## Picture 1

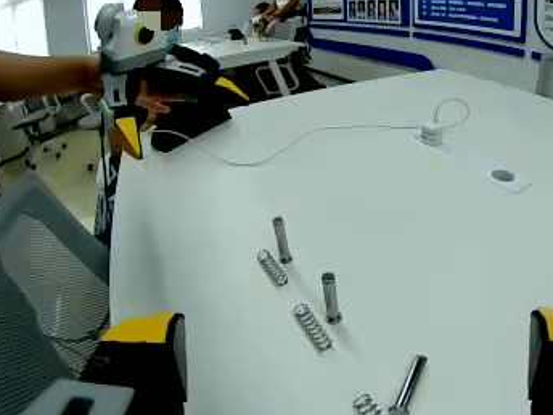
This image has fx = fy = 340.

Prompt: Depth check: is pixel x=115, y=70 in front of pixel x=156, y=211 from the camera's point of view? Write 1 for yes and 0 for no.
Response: 1

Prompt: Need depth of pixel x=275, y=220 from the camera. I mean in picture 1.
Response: 36.8 cm.

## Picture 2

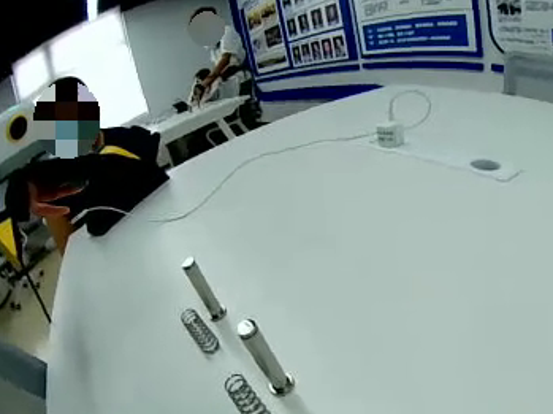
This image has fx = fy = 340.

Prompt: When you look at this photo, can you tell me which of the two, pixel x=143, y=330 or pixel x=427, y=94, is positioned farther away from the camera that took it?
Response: Pixel x=427, y=94.

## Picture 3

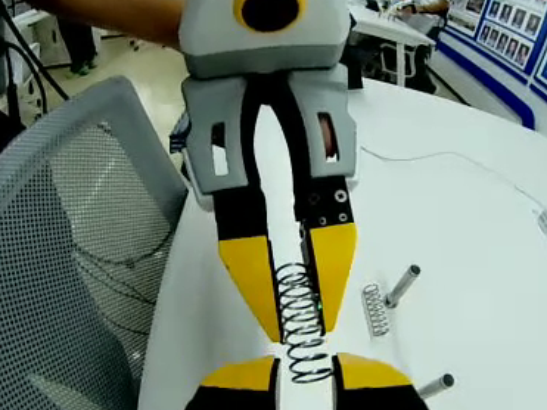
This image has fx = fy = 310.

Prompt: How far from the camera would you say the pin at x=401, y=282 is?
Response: 25.9 cm.

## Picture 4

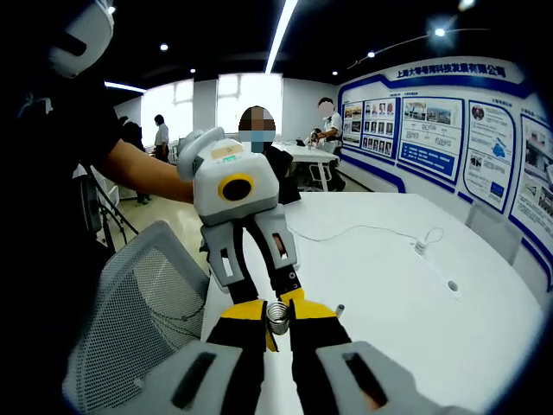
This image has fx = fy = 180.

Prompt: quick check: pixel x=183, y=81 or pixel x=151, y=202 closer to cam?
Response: Pixel x=151, y=202.

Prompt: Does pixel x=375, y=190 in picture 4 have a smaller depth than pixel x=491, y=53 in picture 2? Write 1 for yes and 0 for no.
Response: 0

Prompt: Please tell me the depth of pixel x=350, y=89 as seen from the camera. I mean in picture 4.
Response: 340.2 cm.

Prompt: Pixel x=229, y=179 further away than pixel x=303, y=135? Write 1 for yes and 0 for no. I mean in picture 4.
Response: 0

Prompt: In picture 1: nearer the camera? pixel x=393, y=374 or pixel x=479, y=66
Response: Pixel x=393, y=374.

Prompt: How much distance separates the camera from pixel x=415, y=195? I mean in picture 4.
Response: 96.5 cm.

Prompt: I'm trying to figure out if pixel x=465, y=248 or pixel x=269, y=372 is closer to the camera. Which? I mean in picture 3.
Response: Pixel x=269, y=372.

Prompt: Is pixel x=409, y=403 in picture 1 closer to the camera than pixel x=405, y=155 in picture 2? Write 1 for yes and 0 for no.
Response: 1

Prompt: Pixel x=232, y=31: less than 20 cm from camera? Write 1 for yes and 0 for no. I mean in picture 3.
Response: 1

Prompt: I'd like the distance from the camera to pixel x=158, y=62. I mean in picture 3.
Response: 288.9 cm.

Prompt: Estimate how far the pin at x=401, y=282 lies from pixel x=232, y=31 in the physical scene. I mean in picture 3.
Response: 24.3 cm.

